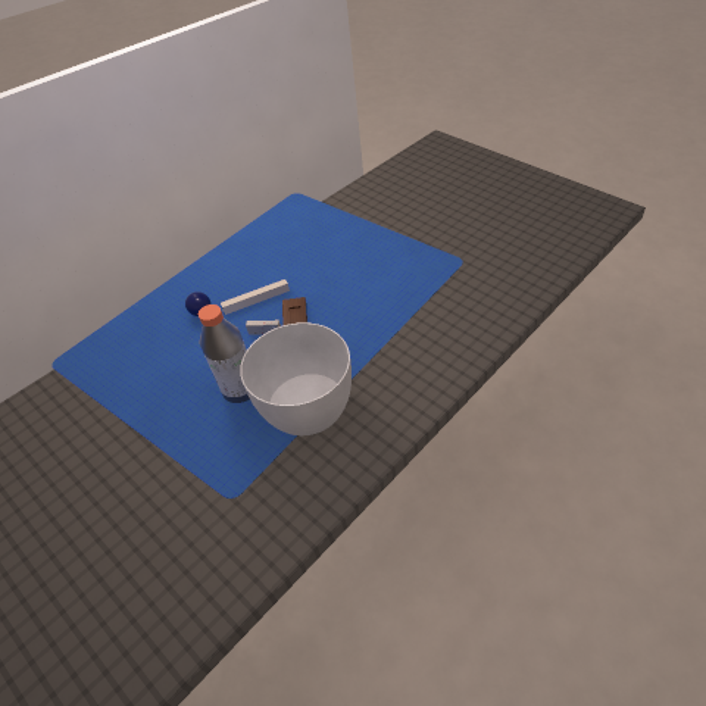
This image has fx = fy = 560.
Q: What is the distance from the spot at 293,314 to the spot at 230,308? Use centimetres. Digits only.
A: 11.4
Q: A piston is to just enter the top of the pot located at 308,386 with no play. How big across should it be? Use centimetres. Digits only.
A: 14.9
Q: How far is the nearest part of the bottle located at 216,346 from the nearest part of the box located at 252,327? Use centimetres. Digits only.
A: 8.7
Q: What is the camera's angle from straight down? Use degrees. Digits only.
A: 42
